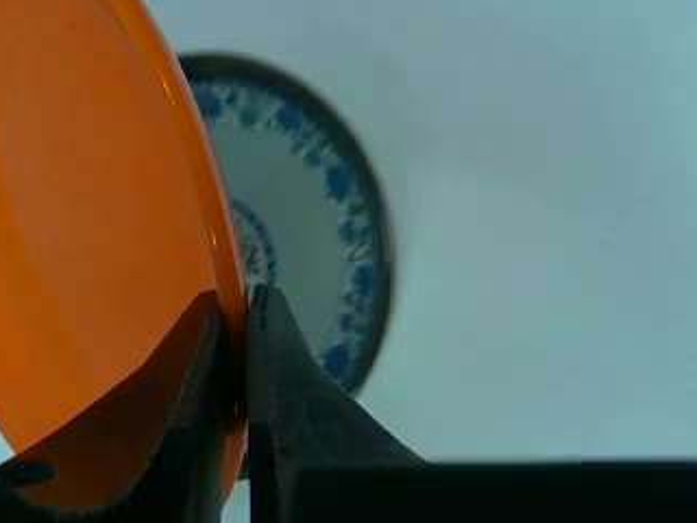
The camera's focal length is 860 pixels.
Of the spot at (x=107, y=25) and the spot at (x=523, y=83), the one in front from the camera's view is the spot at (x=107, y=25).
Along the camera's viewing axis, the spot at (x=268, y=129) is 0.295 m out.
From the viewpoint, the spot at (x=386, y=253) is farther than the spot at (x=615, y=495) by approximately 0.247 m.
